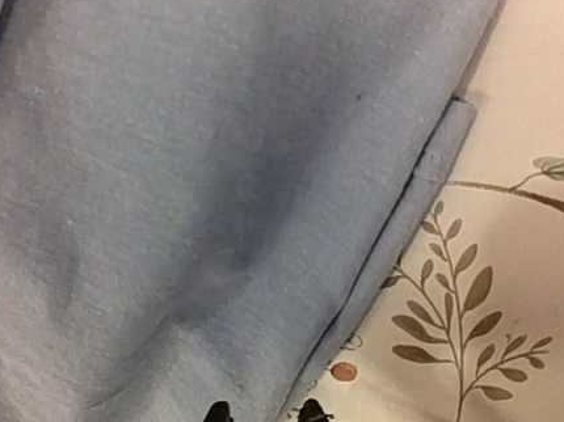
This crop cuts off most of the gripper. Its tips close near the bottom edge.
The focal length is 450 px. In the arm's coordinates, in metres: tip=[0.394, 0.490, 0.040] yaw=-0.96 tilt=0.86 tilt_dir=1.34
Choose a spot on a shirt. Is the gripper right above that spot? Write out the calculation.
Shirt: pixel (152, 126)
Spot straight below the gripper: (328, 387)
Gap right in the image ≈ -0.012 m
Gap up in the image ≈ 0.066 m
Image right, in the arm's axes = (cos(yaw), sin(yaw)) = (cos(-0.96), sin(-0.96)) = (0.574, -0.819)
Image up, in the arm's axes = (-sin(yaw), cos(yaw)) = (0.819, 0.574)
Move = gap right × image right + gap up × image up = -0.012 × (0.574, -0.819) + 0.066 × (0.819, 0.574) = (0.047, 0.048) m
New position = tip + move = (0.394, 0.490) + (0.047, 0.048) = (0.441, 0.538) m
Distance to move = √(0.047² + 0.048²) = 0.067 m
Lined up (within 0.02 m)? 0.067 ≥ 0.02, so no
